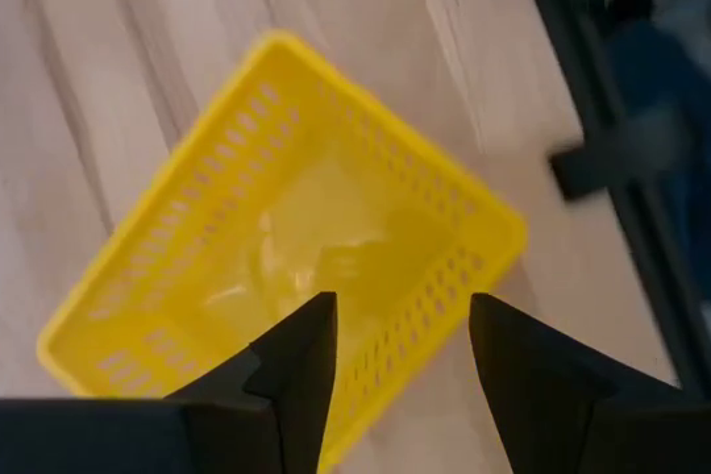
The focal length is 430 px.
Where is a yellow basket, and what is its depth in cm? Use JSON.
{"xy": [304, 202], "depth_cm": 20.3}
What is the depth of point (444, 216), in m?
0.183
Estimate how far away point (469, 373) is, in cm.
19.9
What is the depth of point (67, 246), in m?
0.218
